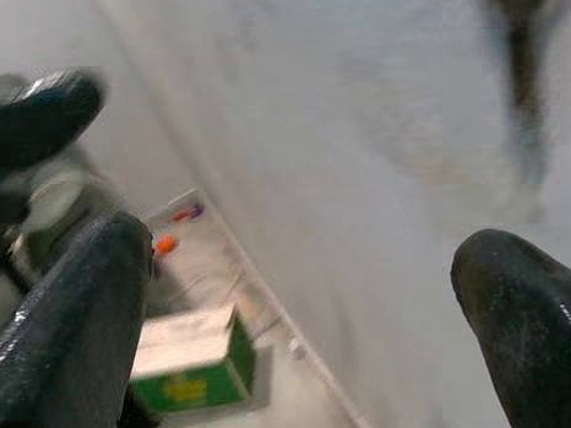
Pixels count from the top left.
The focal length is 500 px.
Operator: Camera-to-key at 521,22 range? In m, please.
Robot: 0.124 metres
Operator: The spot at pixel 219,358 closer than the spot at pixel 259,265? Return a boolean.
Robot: True
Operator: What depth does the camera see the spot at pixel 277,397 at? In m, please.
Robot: 1.047 metres
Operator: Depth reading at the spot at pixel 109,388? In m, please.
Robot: 0.075 metres
